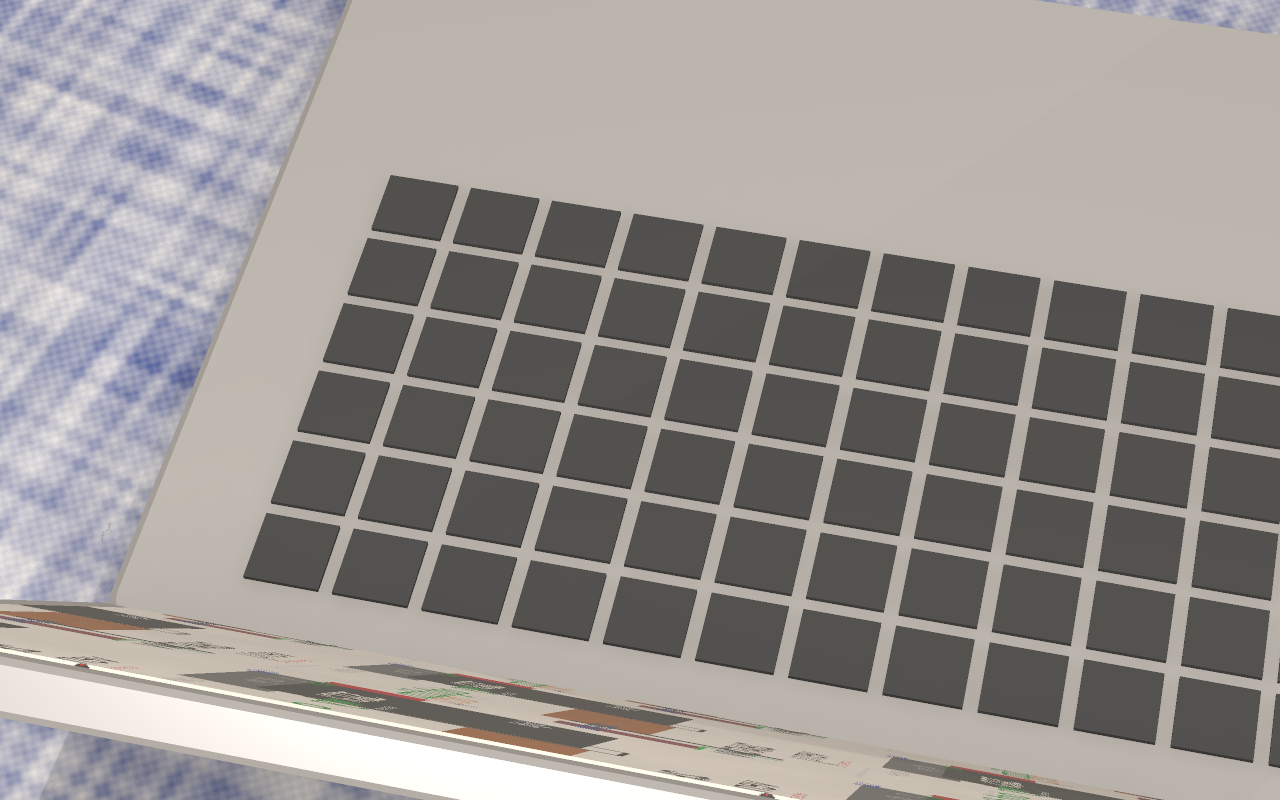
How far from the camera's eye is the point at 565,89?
0.650 meters

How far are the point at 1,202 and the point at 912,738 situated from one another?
0.254 meters

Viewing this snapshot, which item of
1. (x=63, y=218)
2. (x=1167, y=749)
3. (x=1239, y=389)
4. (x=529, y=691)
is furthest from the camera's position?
(x=63, y=218)

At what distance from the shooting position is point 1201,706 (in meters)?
0.547

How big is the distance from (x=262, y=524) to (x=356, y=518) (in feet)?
0.064

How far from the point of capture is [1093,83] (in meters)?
0.647

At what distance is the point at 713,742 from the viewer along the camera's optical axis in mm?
454

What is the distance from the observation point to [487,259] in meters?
0.619

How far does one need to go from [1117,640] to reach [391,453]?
15.6 centimetres

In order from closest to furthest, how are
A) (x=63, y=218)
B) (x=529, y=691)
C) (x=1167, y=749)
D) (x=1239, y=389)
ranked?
(x=529, y=691) → (x=1167, y=749) → (x=1239, y=389) → (x=63, y=218)

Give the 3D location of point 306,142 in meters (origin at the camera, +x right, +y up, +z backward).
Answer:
(-0.077, 0.060, -0.643)

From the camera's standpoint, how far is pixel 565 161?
637mm

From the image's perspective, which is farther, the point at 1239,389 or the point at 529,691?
the point at 1239,389

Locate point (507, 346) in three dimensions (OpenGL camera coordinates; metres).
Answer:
(-0.029, 0.012, -0.605)

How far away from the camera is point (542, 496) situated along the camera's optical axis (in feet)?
1.910

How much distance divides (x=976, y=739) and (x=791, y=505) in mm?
65

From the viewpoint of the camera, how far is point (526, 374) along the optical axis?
60.0cm

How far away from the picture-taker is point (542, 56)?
65.7cm

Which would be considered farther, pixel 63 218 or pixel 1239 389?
pixel 63 218

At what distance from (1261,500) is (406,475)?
17.8cm

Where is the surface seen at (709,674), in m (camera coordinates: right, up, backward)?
(0.014, -0.055, -0.556)

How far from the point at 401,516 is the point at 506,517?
0.022 metres

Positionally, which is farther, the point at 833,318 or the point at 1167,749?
the point at 833,318
